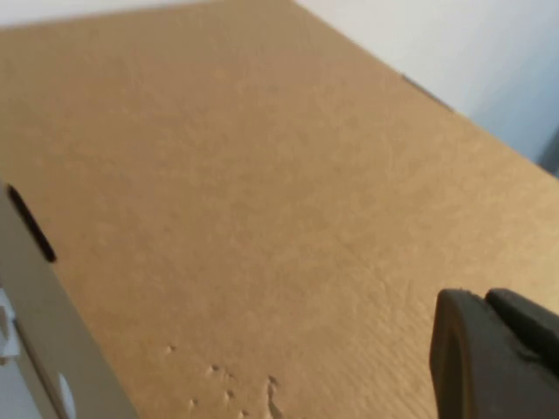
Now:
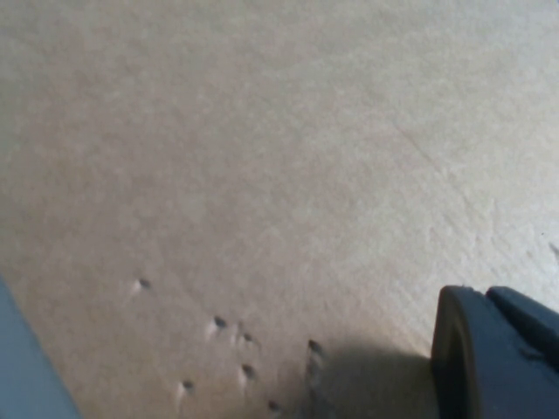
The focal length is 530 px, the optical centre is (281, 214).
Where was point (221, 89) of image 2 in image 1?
[221, 232]
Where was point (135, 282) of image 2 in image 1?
[168, 347]
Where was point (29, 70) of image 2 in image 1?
[111, 237]
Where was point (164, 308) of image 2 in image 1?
[183, 361]
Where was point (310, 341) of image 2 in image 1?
[269, 376]
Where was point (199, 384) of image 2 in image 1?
[201, 401]
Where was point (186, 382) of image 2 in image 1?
[194, 400]
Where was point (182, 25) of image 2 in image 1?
[199, 197]
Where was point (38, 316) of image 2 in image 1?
[116, 367]
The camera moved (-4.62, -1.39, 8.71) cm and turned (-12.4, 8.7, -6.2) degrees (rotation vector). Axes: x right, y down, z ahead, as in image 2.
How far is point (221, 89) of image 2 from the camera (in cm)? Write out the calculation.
In image 1: (221, 232)
Lens distortion: small
With the camera's turn undone = (221, 232) rotated by (12.4, -8.7, 6.2) degrees = (140, 103)
Parallax in x = 140 - 221 = -81 px
Pixels from centre = 140 - 281 = -141 px
Depth = (focal length * move right - pixels from centre * move ahead) / parallax = (530 * (-4.62) - (-141) * 8.71) / (-81) = (-2448.6 - (-1228.11)) / (-81) = -1220.49 / (-81) = 15.1 cm
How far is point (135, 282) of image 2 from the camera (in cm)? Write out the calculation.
In image 1: (168, 347)
Lens distortion: small
With the camera's turn undone = (168, 347) rotated by (12.4, -8.7, 6.2) degrees = (77, 215)
Parallax in y = 215 - 282 = -67 px
Pixels from centre = 215 - 214 = 1 px
Depth = (focal length * move down - pixels from centre * move ahead) / parallax = (530 * (-1.39) - 1 * 8.71) / (-67) = (-736.7 - 8.71) / (-67) = -745.41 / (-67) = 11.1 cm
